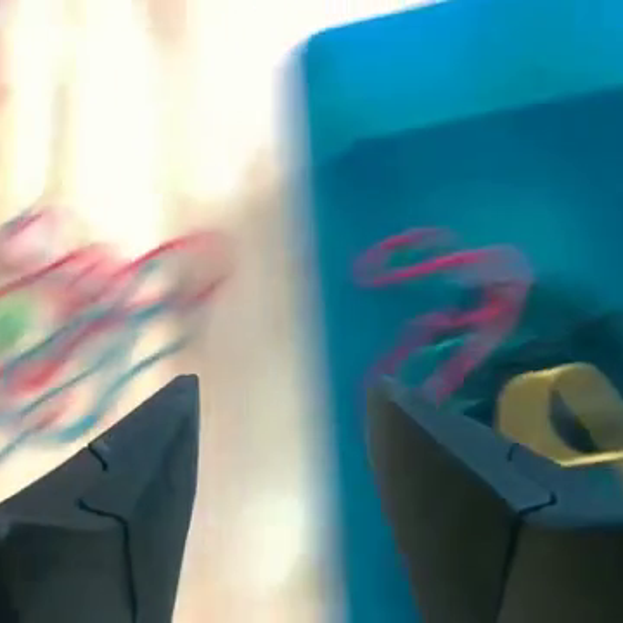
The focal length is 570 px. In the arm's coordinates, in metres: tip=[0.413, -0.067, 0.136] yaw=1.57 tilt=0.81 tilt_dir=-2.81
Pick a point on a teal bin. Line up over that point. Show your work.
Teal bin: pixel (566, 128)
Where the gripper would land: (380, 479)
Gap right in the image ≈ 0.103 m
Gap up in the image ≈ 0.158 m
Image right, in the arm's axes = (cos(yaw), sin(yaw)) = (cos(1.57), sin(1.57)) = (0.001, 1.000)
Image up, in the arm's axes = (-sin(yaw), cos(yaw)) = (-1.000, 0.001)
Move = gap right × image right + gap up × image up = 0.103 × (0.001, 1.000) + 0.158 × (-1.000, 0.001) = (-0.158, 0.103) m
Target = tip + move = (0.413, -0.067) + (-0.158, 0.103) = (0.255, 0.036) m
Length of the move = √((-0.158)² + 0.103²) = 0.189 m
Lined up already (within 0.02 m)? 0.189 ≥ 0.02, so no
